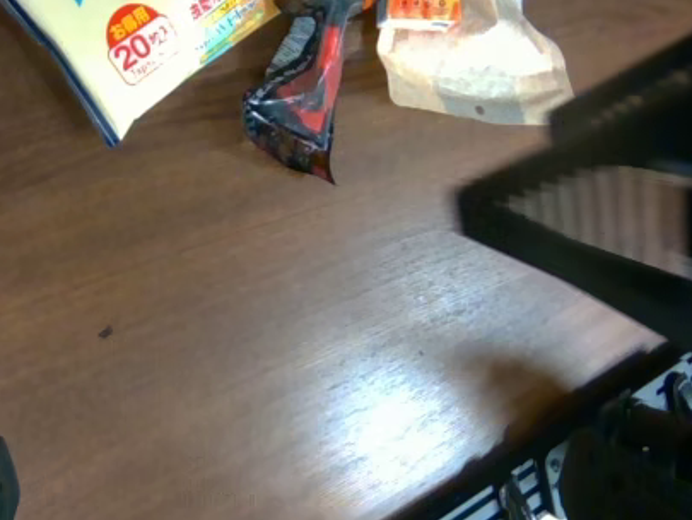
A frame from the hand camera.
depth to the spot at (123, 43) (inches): 11.1
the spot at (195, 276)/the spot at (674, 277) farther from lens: spot at (195, 276)
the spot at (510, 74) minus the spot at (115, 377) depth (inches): 3.8
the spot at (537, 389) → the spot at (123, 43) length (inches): 16.7
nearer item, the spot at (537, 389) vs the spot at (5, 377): spot at (5, 377)
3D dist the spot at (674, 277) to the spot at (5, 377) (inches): 12.1
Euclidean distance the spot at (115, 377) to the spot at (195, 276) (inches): 3.0
